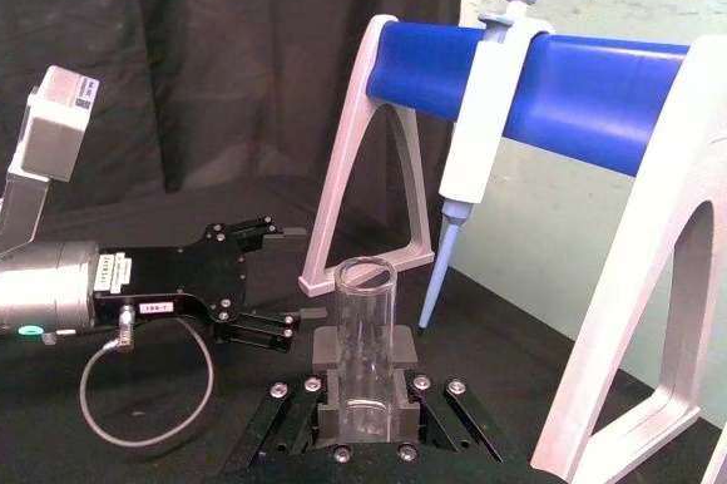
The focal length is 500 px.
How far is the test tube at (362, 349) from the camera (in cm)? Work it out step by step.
Physical size ≈ 1.5 cm
Edges: (339, 350), (392, 349)
Size in pixels = √((392 − 339)² + (350 − 349)²) = 53 px
Depth = focal length × physical size / size in pixels = 500 × 1.5 / 53 = 14.2 cm
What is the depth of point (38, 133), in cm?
22.3
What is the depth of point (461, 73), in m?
0.359
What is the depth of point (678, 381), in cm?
34.1
